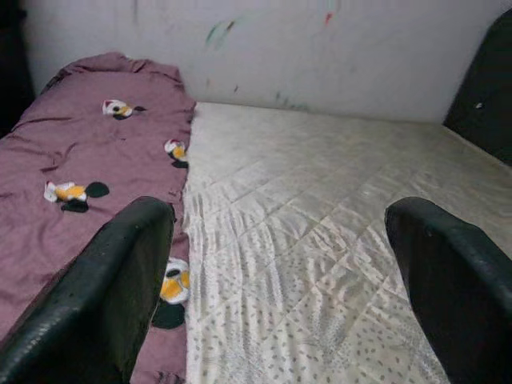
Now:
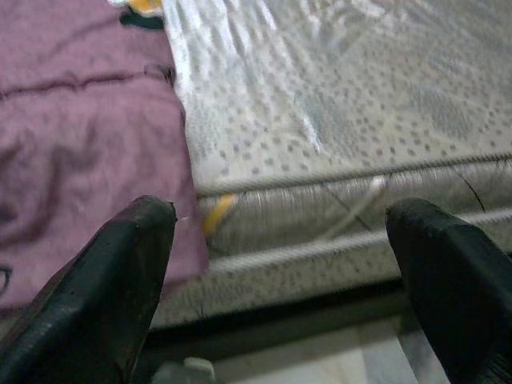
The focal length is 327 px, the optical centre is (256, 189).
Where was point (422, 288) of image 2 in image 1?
on the gripper
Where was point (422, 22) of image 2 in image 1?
hidden
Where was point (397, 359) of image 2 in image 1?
out of view
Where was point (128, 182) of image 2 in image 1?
out of view
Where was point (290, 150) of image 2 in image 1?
out of view
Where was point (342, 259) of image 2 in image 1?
out of view
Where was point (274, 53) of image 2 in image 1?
[275, 348]
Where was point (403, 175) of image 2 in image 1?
out of view
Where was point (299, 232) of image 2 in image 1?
out of view
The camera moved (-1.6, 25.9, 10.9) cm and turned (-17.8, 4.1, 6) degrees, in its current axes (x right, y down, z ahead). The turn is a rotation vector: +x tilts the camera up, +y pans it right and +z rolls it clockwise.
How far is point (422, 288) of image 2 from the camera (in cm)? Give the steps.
In image 1: it moves with the camera, so can't triangulate
Depth by eye ~ 8.2 cm
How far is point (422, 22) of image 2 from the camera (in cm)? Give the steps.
In image 1: hidden, so can't triangulate
Depth by eye ~ 56.7 cm
